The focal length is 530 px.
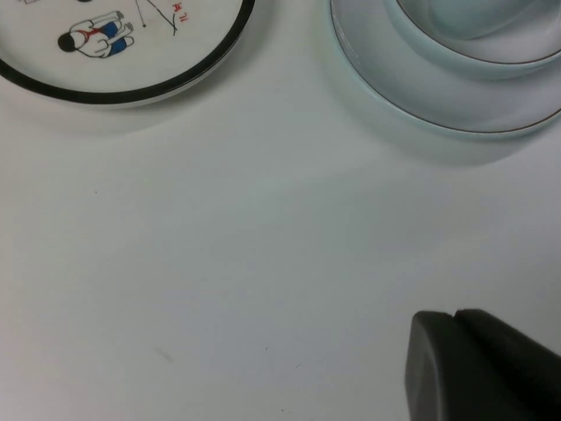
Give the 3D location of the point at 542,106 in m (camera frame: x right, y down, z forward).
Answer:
(0.164, -0.065, 0.344)

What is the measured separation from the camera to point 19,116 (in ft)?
1.023

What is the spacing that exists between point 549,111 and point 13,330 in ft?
1.114

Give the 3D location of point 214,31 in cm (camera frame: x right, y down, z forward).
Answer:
(-4.2, -11.4, 33.5)

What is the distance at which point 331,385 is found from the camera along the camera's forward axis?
0.283 meters

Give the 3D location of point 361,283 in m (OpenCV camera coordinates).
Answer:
(0.046, 0.042, 0.304)

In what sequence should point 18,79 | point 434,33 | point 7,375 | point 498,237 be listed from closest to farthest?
point 7,375 → point 18,79 → point 498,237 → point 434,33

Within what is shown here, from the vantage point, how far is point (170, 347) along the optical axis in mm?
278

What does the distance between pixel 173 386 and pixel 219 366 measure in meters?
0.026

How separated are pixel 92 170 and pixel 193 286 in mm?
92

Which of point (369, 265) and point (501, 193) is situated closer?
point (369, 265)

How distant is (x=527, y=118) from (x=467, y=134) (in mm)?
42

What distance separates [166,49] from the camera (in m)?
0.332

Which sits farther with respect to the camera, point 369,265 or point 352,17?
point 352,17

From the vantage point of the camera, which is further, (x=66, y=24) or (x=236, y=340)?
(x=66, y=24)

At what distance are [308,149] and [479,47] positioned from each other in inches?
5.39

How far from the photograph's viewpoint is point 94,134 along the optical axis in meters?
0.314

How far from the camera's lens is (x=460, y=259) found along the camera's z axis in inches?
12.48

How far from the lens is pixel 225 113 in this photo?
330 mm

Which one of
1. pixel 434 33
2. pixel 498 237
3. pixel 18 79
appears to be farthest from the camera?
pixel 434 33

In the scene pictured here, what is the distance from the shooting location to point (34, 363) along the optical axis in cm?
26.7

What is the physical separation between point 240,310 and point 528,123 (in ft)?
0.698

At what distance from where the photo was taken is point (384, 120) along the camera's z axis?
1.125ft
